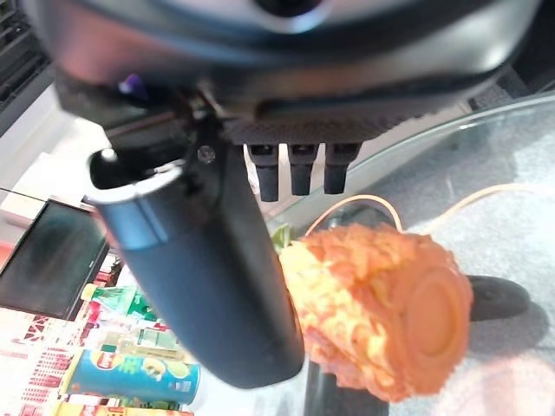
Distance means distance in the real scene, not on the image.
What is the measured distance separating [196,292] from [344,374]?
0.112 m

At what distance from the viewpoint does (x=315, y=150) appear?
0.117m

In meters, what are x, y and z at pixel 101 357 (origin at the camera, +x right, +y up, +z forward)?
(-0.248, -0.201, 0.370)

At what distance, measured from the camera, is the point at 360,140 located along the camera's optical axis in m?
0.083

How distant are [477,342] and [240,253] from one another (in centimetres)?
18.1

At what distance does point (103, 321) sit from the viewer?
1.473 feet

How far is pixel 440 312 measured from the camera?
13.3 cm

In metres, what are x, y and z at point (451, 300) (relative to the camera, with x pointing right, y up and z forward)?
(0.091, -0.044, 0.136)

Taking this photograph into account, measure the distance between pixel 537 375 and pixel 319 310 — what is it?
119mm

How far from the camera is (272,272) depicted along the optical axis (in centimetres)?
7.6

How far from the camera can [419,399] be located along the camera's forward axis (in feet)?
0.592

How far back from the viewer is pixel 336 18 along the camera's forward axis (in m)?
0.040

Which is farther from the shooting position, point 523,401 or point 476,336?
point 476,336

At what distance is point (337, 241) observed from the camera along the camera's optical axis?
0.154 meters

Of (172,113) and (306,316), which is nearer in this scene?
(172,113)

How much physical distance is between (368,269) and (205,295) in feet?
0.314

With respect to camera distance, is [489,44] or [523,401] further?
[523,401]
